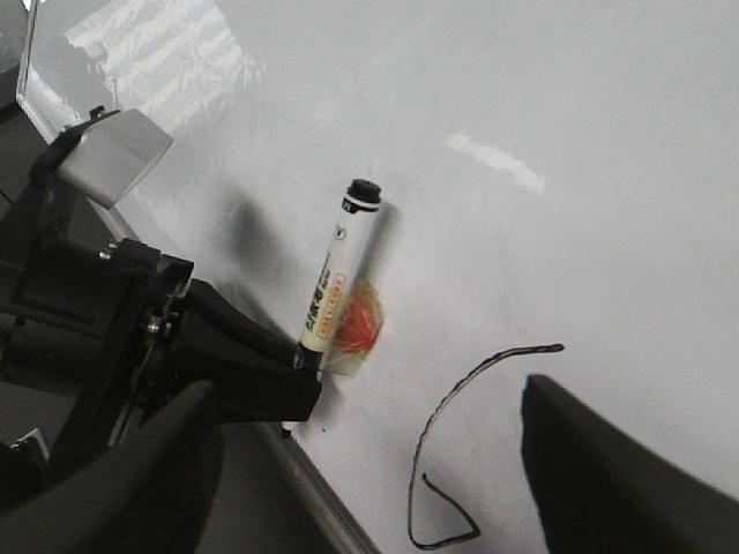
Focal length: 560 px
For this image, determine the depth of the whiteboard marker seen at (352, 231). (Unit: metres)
0.235 meters
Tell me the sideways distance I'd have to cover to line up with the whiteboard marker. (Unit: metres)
Left 0.008 meters
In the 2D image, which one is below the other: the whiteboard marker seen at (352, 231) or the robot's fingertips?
The robot's fingertips
